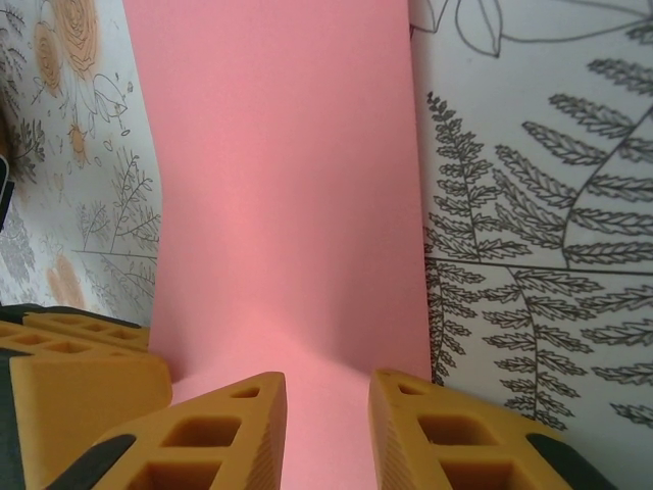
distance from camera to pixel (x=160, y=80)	11.8 centimetres
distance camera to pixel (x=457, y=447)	6.1 centimetres
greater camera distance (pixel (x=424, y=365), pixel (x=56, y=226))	Pixel (x=56, y=226)
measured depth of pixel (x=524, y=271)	6.4 centimetres
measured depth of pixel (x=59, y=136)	19.2 centimetres
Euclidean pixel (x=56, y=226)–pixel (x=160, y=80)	16.9 centimetres
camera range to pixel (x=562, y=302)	6.1 centimetres
